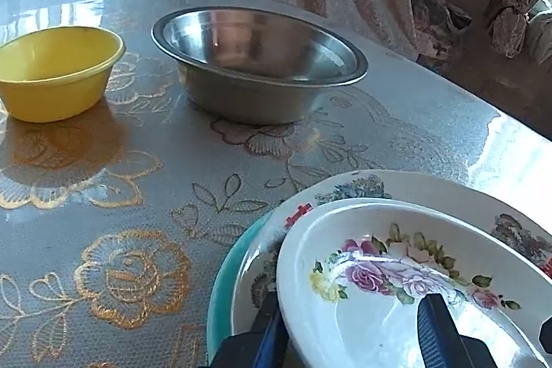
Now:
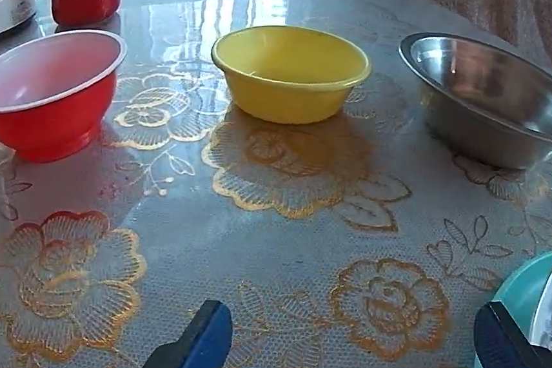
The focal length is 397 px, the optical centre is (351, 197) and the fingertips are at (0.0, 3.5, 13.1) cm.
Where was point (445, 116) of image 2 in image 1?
[199, 85]
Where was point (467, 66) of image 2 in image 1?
[229, 35]
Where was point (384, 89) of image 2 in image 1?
[152, 72]
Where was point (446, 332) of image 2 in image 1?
[187, 294]
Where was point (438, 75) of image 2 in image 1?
[198, 49]
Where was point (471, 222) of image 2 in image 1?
[222, 182]
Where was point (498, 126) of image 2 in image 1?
[251, 84]
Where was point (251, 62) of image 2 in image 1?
[19, 68]
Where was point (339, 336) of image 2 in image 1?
[82, 311]
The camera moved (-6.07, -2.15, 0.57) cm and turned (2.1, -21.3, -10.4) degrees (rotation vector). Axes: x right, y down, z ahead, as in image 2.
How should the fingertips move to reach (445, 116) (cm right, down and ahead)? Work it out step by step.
In image 1: (199, 85)
Lens distortion: too large to triangulate
Depth ≈ 27.1 cm
Right of the camera ≈ 6.7 cm
Down from the camera ≈ -5.8 cm
From the fingertips = (right, down, depth) - fingertips = (6.7, -5.8, 27.1) - (0.0, 3.5, 13.1) = (6.7, -9.3, 14.0) cm
Would closing now pinch that exact spot? no
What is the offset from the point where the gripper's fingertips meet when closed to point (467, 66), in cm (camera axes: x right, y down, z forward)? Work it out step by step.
In image 1: (229, 35)
Lens distortion: too large to triangulate
Depth ≈ 32.6 cm
Right of the camera ≈ 10.3 cm
Down from the camera ≈ -11.6 cm
From the fingertips = (right, down, depth) - fingertips = (10.3, -11.6, 32.6) - (0.0, 3.5, 13.1) = (10.3, -15.1, 19.5) cm
Would closing now pinch that exact spot? no
